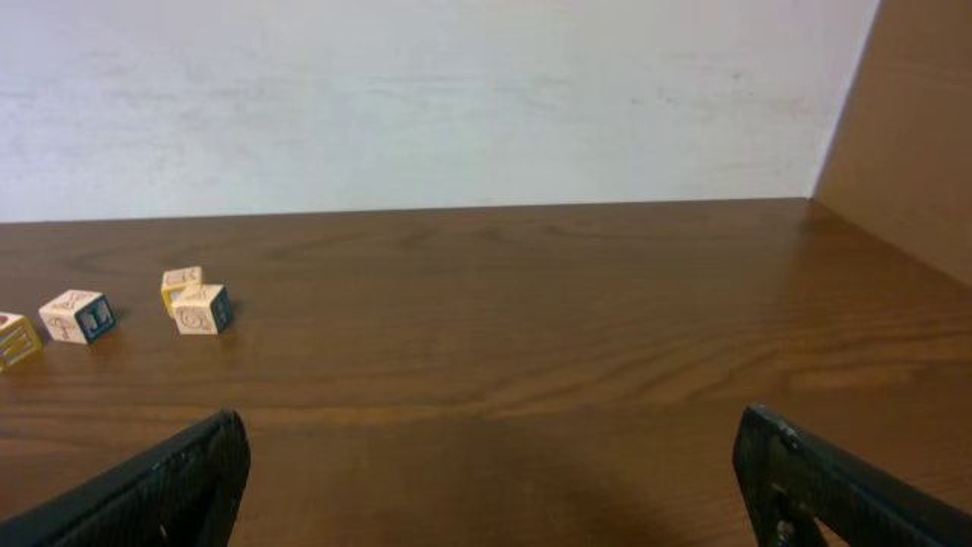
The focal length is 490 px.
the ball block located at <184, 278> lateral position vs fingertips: left by 25.1 cm
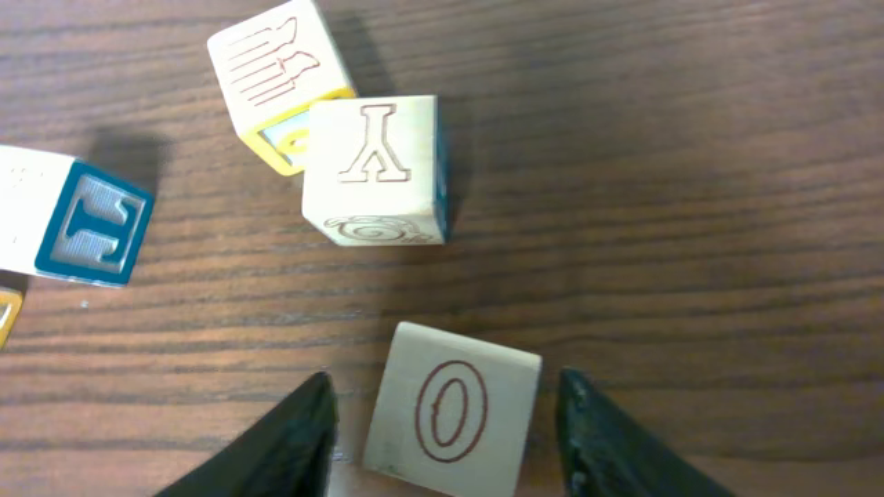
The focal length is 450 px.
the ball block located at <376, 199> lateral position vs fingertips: left by 1.4 cm
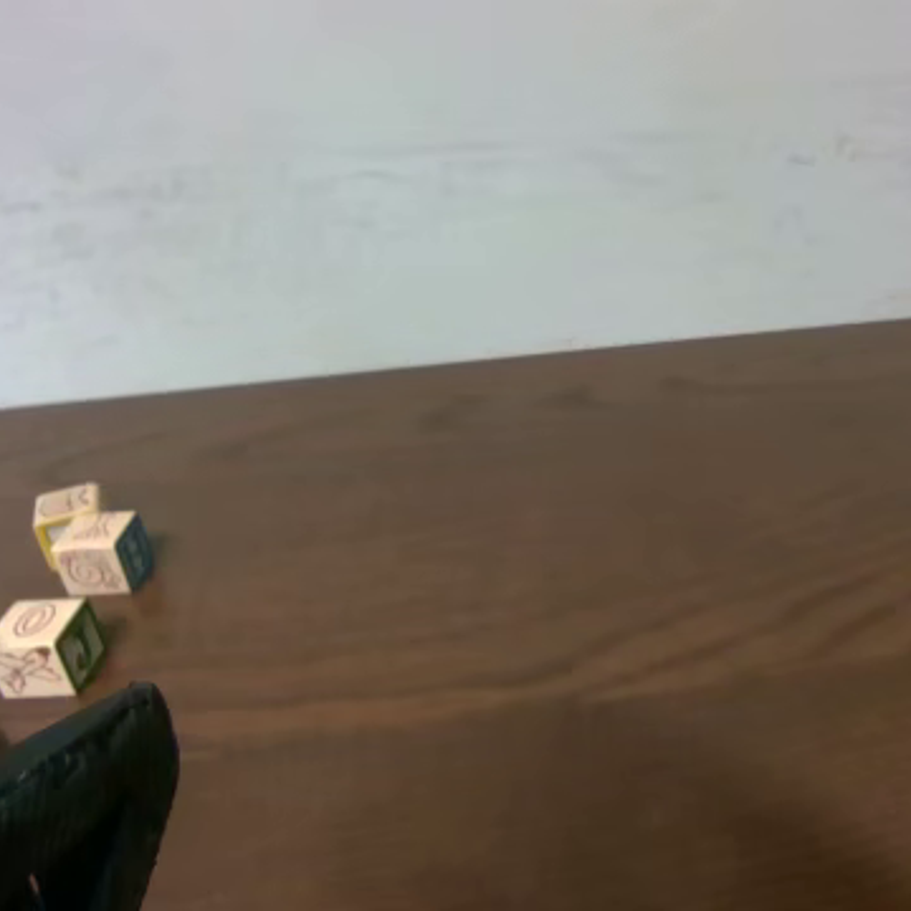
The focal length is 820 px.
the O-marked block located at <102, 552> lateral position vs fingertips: left by 21.8 cm
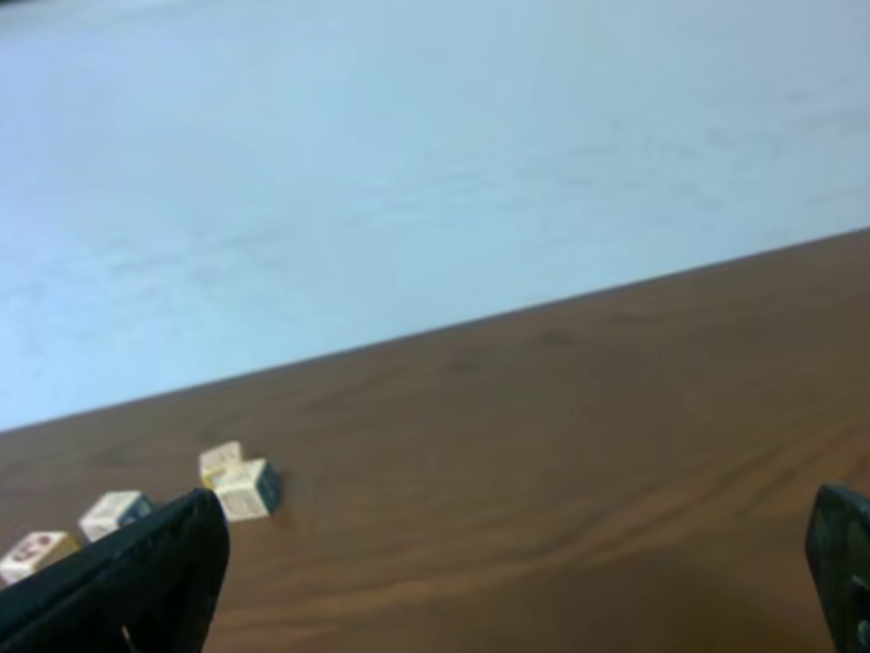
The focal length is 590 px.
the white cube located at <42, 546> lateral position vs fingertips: left by 31.0 cm
